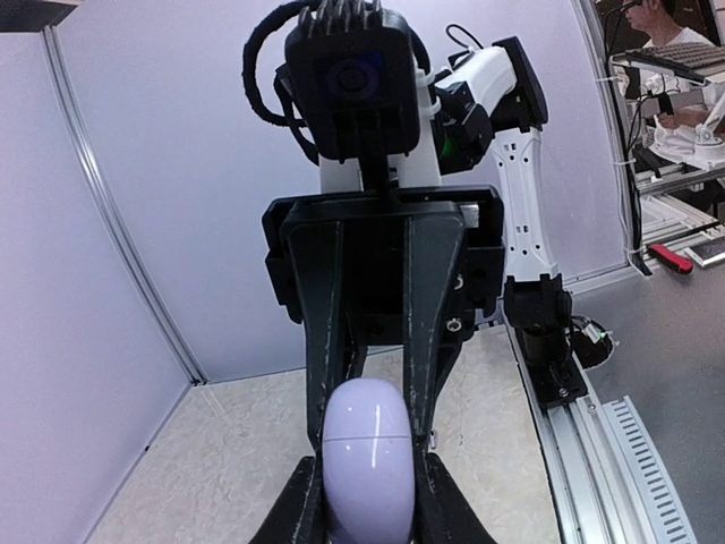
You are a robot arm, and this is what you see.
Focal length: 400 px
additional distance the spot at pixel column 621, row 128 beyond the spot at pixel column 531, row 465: 16.8 centimeters
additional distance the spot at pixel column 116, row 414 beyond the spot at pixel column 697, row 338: 23.3 centimeters
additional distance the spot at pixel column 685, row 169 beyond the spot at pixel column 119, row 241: 12.9 centimeters
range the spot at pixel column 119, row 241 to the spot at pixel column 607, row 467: 97.7 centimeters
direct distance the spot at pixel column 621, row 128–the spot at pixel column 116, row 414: 109.6 centimeters
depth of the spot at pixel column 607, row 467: 34.6 centimeters
